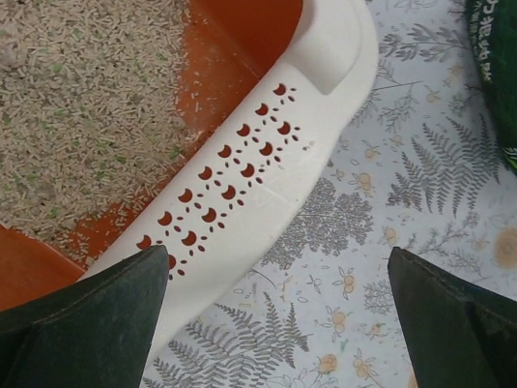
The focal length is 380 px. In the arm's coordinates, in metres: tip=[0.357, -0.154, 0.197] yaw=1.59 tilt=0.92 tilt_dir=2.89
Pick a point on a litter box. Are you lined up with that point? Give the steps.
Litter box: pixel (288, 120)
Spot straight below the gripper: (243, 244)
Offset right in the image: about 0.025 m
Offset up in the image: about 0.070 m
Image right, in the arm's axes = (cos(yaw), sin(yaw)) = (cos(1.59), sin(1.59)) = (-0.019, 1.000)
Image up, in the arm's axes = (-sin(yaw), cos(yaw)) = (-1.000, -0.019)
Move = offset right * image right + offset up * image up = 0.025 * (-0.019, 1.000) + 0.070 * (-1.000, -0.019) = (-0.070, 0.024) m
New position = tip + move = (0.357, -0.154) + (-0.070, 0.024) = (0.287, -0.130) m
Distance to move = sqrt((-0.070)^2 + 0.024^2) = 0.074 m
Lined up (within 0.02 m)? 0.074 >= 0.02, so no
